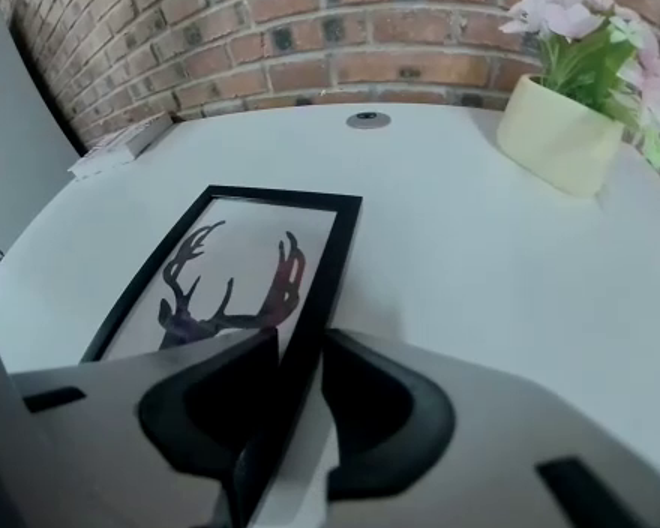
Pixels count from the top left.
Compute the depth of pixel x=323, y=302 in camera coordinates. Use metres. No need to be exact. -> 0.14 metres
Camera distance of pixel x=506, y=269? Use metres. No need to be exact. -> 0.14 metres
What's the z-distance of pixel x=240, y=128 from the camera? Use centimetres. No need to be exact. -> 31 centimetres
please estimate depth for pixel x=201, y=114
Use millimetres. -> 381 millimetres
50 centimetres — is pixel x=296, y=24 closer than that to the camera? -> Yes
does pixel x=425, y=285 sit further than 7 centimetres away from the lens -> Yes
